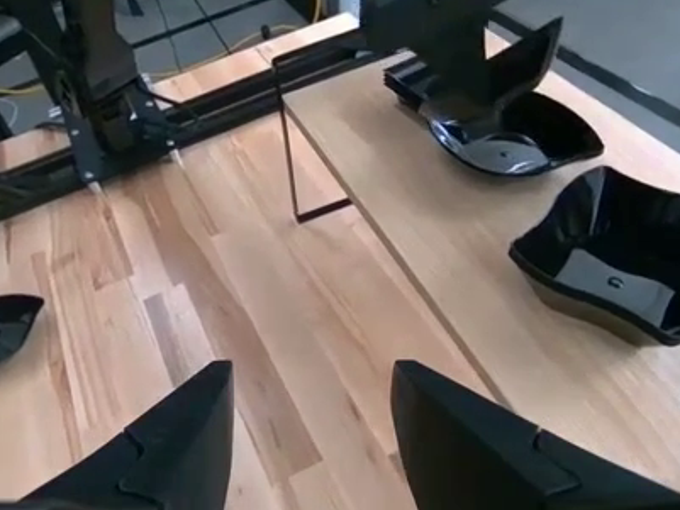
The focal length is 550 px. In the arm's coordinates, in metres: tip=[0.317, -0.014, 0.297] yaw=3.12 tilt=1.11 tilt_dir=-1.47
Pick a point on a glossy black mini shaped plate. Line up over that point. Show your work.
Glossy black mini shaped plate: pixel (636, 251)
Spot straight below the gripper: below the image
Offset right in the image ≈ 0.157 m
Offset up in the image ≈ 0.153 m
Image right, in the arm's axes = (cos(yaw), sin(yaw)) = (cos(3.12), sin(3.12)) = (-1.000, 0.022)
Image up, in the arm's axes = (-sin(yaw), cos(yaw)) = (-0.022, -1.000)
Move = offset right × image right + offset up × image up = 0.157 × (-1.000, 0.022) + 0.153 × (-0.022, -1.000) = (-0.160, -0.150) m
Goal = tip + move = (0.317, -0.014) + (-0.160, -0.150) = (0.157, -0.164) m
Length of the move = √((-0.160)² + (-0.150)²) = 0.219 m
Lined up before moving (within 0.02 m)? 0.219 ≥ 0.02, so no
